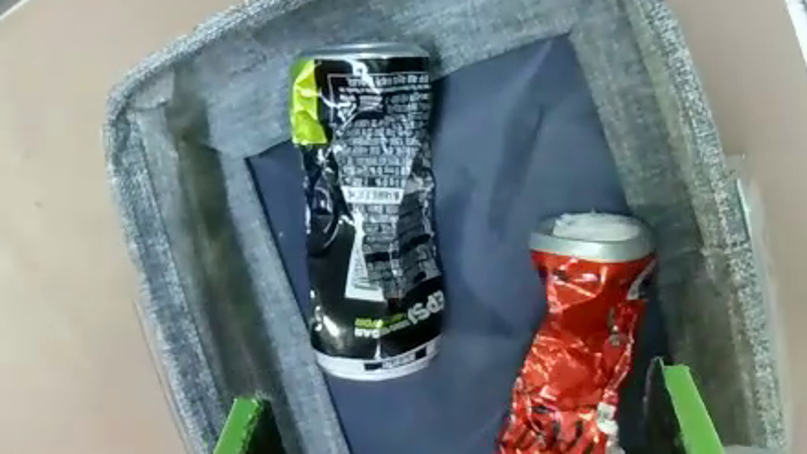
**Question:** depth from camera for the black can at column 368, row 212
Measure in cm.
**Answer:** 25.8 centimeters from the camera.

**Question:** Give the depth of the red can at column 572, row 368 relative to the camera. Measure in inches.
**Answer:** The depth is 9.6 inches.

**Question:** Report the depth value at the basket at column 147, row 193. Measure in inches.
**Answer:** The depth is 10.8 inches.

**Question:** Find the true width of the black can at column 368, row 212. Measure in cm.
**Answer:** Maybe 5.4 centimeters.

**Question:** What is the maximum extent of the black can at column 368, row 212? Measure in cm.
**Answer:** 13.1 centimeters or so.

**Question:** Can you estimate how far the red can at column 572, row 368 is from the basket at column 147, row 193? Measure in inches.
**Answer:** About 7.4 inches, straight-line.

